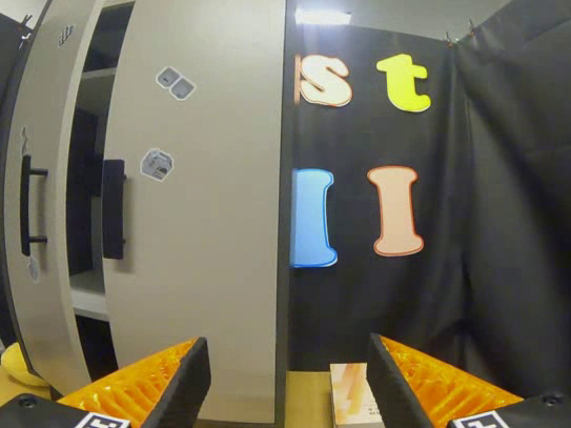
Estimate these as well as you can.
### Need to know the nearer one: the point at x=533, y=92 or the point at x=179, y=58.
The point at x=179, y=58

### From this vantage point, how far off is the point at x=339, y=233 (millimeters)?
~1002 mm

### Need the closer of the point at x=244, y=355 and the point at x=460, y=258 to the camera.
The point at x=244, y=355

